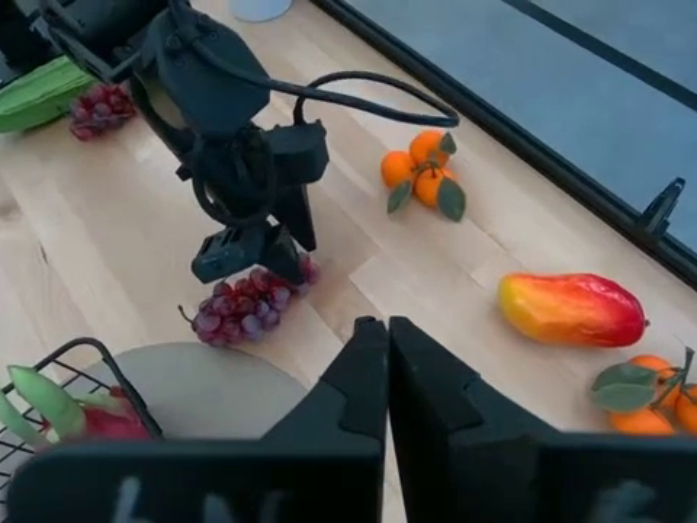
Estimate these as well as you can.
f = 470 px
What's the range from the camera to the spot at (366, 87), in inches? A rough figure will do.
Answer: Estimated at 24 in.
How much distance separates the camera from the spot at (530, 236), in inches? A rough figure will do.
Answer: I'd estimate 19 in.
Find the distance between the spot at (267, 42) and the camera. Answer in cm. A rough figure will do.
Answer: The camera is 66 cm from the spot at (267, 42).
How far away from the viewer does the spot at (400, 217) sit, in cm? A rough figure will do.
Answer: Approximately 51 cm.
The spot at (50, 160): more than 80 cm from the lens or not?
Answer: Nope.
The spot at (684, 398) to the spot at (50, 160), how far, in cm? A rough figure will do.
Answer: Best guess: 73 cm.
